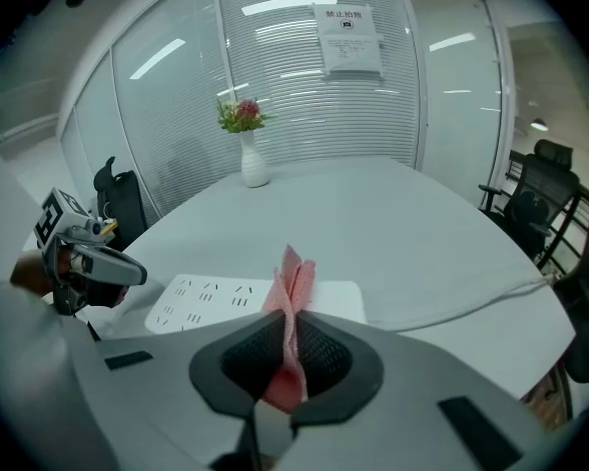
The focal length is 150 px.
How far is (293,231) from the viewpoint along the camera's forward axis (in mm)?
279

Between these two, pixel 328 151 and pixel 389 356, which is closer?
pixel 389 356

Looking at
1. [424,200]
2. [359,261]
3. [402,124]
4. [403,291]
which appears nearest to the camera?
[403,291]

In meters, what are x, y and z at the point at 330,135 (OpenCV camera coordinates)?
(0.213, -0.599, 0.798)

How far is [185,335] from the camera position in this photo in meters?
0.058

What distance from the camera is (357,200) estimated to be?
0.345m

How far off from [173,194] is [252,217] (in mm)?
1369

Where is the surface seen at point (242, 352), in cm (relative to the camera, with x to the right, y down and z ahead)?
(-2.6, 5.9, 6.3)

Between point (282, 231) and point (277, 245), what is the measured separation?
40 millimetres

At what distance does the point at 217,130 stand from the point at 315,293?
1.177 metres

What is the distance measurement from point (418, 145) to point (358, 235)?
103.6cm

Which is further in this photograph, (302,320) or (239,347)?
(302,320)

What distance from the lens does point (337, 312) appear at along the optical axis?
11.9 cm

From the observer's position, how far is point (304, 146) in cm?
85.0

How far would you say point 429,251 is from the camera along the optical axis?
0.183 m

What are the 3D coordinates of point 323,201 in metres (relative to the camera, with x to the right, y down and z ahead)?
(0.070, -0.084, 0.364)

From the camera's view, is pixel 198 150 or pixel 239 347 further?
pixel 198 150

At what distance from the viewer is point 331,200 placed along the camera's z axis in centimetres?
36.2

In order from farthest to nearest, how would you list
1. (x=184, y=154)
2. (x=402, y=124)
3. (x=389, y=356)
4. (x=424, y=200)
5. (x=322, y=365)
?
(x=184, y=154) → (x=402, y=124) → (x=424, y=200) → (x=322, y=365) → (x=389, y=356)

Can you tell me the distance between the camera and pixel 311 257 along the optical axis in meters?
0.218

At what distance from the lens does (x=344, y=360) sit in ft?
0.194

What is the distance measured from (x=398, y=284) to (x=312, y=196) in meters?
0.303

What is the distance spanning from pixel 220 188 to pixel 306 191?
460 mm
